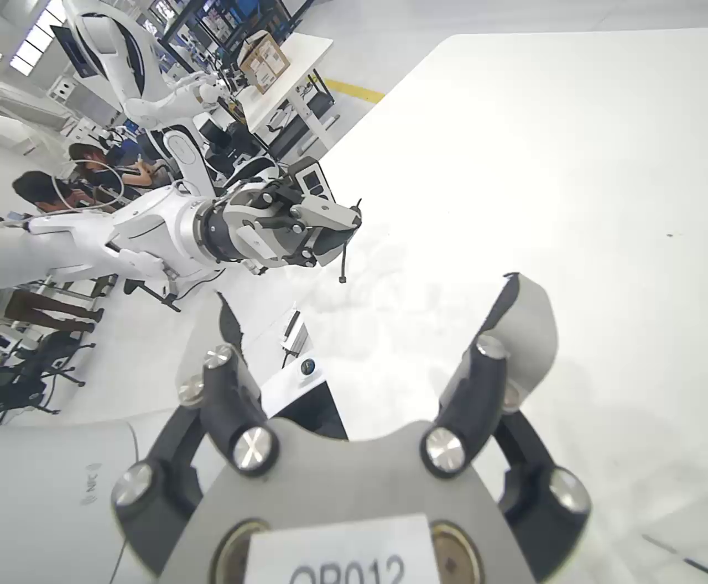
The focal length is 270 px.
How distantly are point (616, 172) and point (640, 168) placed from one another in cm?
1.7

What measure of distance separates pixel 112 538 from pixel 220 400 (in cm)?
36.1

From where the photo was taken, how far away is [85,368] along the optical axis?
2.94m

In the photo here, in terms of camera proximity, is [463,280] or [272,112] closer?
[463,280]

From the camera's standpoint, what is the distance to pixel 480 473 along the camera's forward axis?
0.21 metres

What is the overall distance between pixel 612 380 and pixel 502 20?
6.546 ft

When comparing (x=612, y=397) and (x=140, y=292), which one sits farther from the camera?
(x=140, y=292)

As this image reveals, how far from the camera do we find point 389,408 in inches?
10.71

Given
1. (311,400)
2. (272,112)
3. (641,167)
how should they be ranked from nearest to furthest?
(641,167) < (311,400) < (272,112)

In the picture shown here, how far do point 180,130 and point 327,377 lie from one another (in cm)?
168.1

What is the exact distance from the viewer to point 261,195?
200 mm

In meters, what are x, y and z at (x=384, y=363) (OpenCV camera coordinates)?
(0.032, 0.102, 0.298)

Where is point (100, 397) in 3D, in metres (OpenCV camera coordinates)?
(-2.507, 1.177, 2.355)

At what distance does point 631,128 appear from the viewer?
0.26m

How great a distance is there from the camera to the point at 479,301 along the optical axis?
273 mm

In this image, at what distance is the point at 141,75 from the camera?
108.8 cm

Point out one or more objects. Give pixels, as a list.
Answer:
- thin black plastic zip tie (344, 260)

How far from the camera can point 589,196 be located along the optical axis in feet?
0.85
